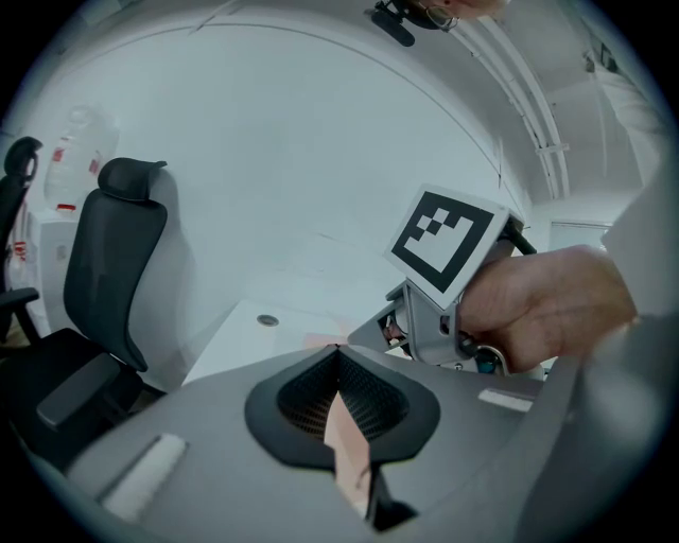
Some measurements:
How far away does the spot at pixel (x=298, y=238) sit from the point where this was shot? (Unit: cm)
About 56.4 cm.
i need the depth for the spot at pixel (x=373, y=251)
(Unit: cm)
About 66.4 cm.
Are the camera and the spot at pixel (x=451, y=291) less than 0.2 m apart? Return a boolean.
True
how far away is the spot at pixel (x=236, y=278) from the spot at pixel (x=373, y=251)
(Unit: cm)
About 54.7 cm.
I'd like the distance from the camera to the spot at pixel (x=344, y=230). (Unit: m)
About 0.612 m.
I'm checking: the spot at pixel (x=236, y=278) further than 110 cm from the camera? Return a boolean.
False
